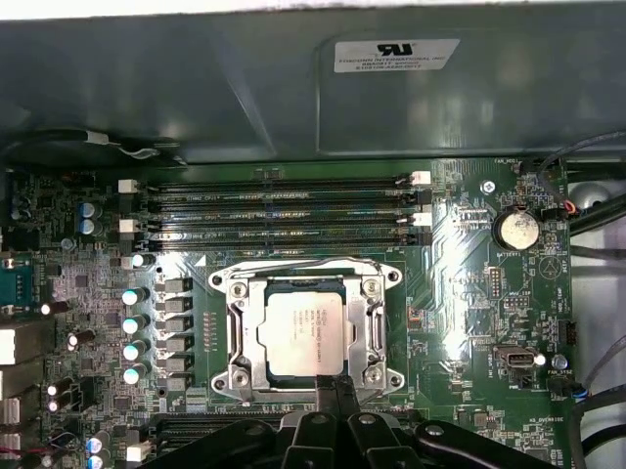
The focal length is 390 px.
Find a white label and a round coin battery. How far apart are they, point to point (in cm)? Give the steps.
White label: pixel (396, 54), depth ≈ 9.8 cm
Round coin battery: pixel (515, 229), depth ≈ 20.1 cm
Gap across the image ≈ 9.5 cm
Depth gap = 20.1 - 9.8 = 10.3 cm
Total distance = √(gap across the image² + depth gap²) = √(9.5² + 10.3²) = 14.0 cm
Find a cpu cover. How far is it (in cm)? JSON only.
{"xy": [239, 326], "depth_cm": 20.3}
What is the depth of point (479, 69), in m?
0.108
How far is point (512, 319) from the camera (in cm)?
20.6
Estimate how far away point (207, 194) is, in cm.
20.8
